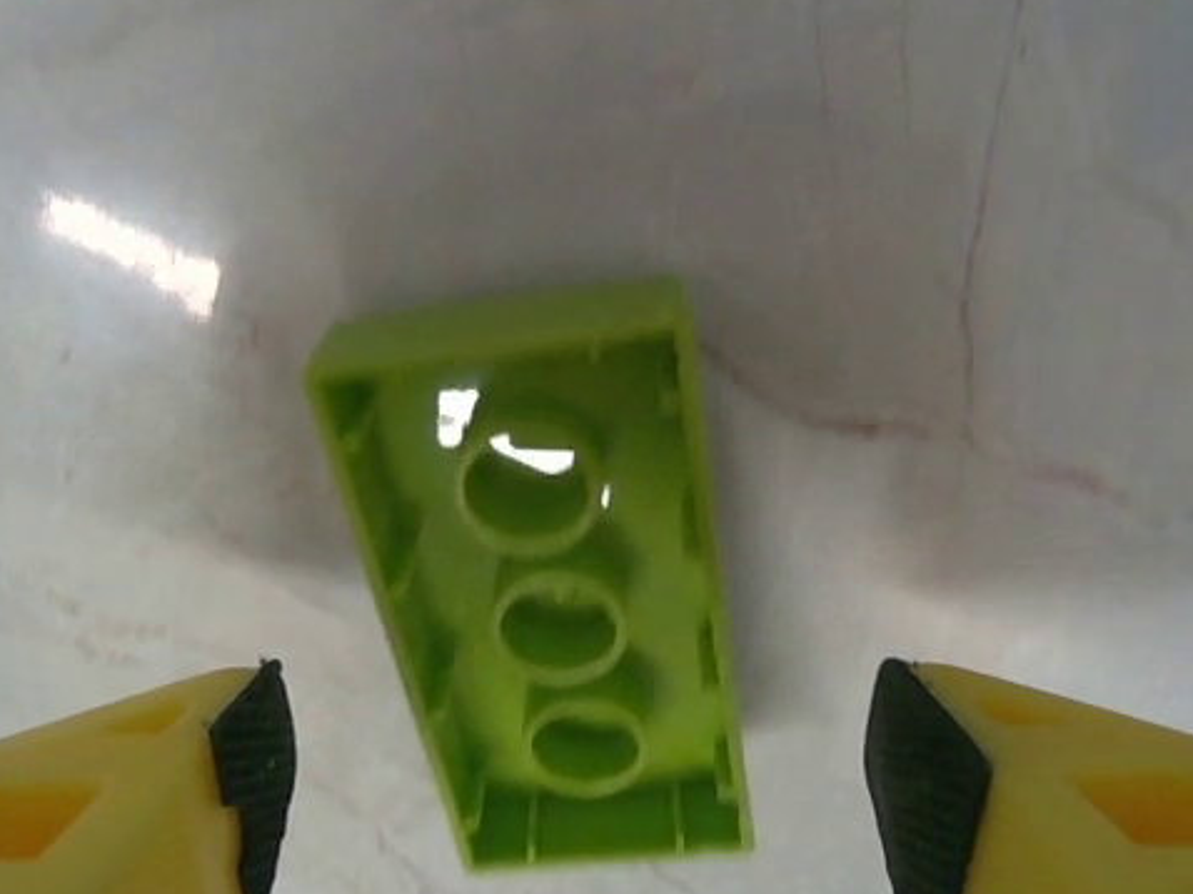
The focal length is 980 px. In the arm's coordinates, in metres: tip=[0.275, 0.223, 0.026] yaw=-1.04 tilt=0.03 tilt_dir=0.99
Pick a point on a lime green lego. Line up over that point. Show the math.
Lime green lego: pixel (515, 438)
Going straight down, the gripper lands at: (578, 687)
Offset right in the picture: about -0.006 m
Offset up in the picture: about 0.028 m
Picture right, in the arm's axes = (cos(yaw), sin(yaw)) = (cos(-1.04), sin(-1.04)) = (0.506, -0.862)
Picture up, in the arm's axes = (-sin(yaw), cos(yaw)) = (0.862, 0.506)
Move = offset right * picture right + offset up * picture up = -0.006 * (0.506, -0.862) + 0.028 * (0.862, 0.506) = (0.021, 0.019) m
Target = tip + move = (0.275, 0.223) + (0.021, 0.019) = (0.296, 0.242) m
Length of the move = sqrt(0.021^2 + 0.019^2) = 0.028 m
Lined up before the move (within 0.02 m)? 0.028 >= 0.02, so no
